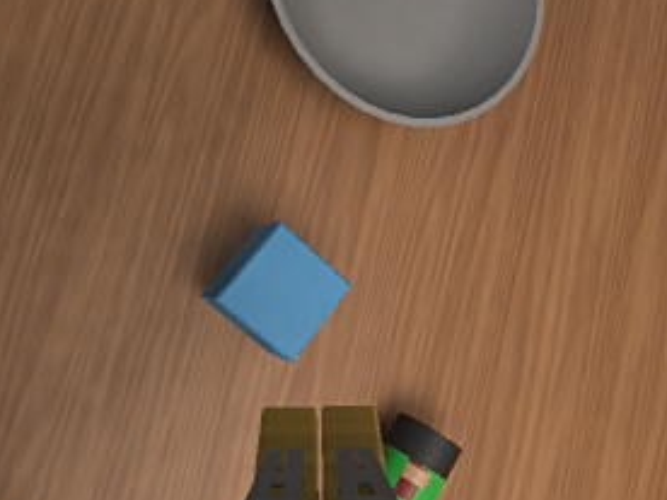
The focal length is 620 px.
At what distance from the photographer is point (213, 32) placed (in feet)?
0.711

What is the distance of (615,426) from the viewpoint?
27.4cm

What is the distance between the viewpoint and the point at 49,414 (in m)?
0.193

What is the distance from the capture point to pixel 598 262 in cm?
27.4

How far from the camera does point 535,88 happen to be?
0.266m

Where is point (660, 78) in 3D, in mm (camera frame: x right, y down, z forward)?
(153, -80, 292)

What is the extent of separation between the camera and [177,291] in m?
0.209

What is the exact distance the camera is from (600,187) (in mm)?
276

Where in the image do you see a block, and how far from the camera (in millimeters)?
(276, 291), 189 millimeters

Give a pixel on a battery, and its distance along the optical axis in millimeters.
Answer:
(416, 464), 211 millimeters

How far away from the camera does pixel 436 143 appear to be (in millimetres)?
247
